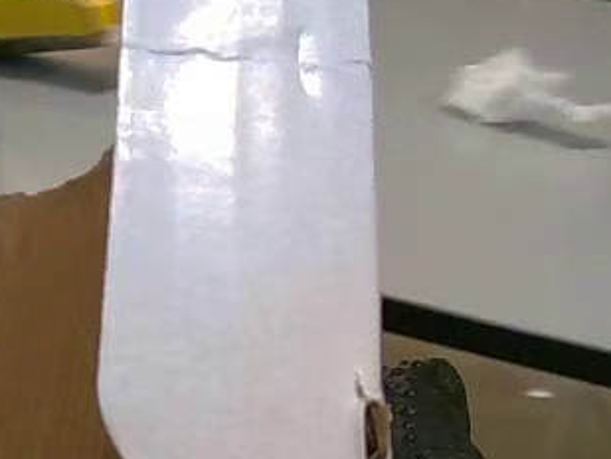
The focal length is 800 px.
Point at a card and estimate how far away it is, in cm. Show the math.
Pixel: (242, 173)
Opposite edges: (111, 201), (374, 201)
Apparent size = 374 − 111 = 263 px
Physical size ≈ 2.5 cm
Depth = focal length × physical size ÷ apparent size = 800 × 2.5 ÷ 263 = 7.6 cm
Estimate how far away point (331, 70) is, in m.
0.088
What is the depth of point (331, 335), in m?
0.068
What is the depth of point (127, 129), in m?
0.082
